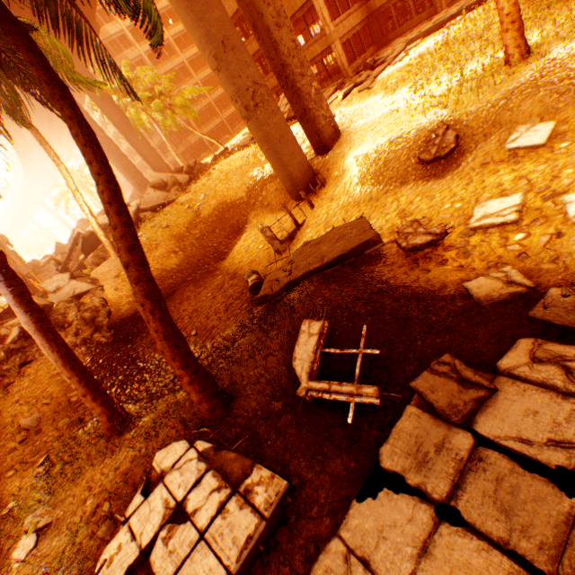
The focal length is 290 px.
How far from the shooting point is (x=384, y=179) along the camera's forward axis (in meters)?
10.3

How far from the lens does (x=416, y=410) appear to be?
365 centimetres

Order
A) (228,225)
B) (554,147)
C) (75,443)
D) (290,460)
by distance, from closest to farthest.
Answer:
(290,460), (75,443), (554,147), (228,225)

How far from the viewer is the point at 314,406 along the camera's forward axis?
478 centimetres

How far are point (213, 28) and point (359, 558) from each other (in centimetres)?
1516

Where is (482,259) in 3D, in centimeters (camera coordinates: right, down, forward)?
(399, -58, 589)

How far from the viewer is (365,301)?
20.0 feet

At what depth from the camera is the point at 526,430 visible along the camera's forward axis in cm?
295

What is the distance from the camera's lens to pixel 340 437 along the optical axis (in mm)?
4211

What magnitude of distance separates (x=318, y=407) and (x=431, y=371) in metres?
1.88

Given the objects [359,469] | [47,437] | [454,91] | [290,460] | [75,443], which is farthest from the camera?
[454,91]

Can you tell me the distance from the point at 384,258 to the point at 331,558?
6003 mm

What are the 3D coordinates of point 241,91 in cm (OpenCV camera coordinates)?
(-191, -809, 1185)

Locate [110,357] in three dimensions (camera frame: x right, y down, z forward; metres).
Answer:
(-6.57, 2.59, 10.70)

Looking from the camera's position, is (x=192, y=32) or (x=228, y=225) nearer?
(x=192, y=32)

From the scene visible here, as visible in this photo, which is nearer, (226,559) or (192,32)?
(226,559)

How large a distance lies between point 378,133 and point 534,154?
643 centimetres

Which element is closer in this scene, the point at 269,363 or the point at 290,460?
the point at 290,460

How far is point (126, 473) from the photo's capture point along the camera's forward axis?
4.95m

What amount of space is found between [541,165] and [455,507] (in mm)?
7618

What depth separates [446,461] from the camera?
10.2ft

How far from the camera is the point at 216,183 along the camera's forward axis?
19.3 m

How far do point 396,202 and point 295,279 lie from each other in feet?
14.9
